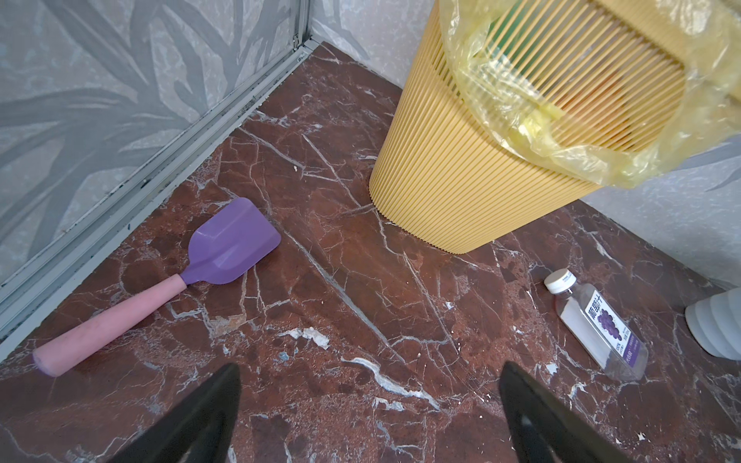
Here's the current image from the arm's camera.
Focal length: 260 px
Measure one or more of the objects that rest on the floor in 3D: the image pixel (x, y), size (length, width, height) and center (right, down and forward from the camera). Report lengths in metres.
- purple toy shovel: [224, 247]; [0.198, 0.068, 0.030]; [-0.190, 0.046, 0.256] m

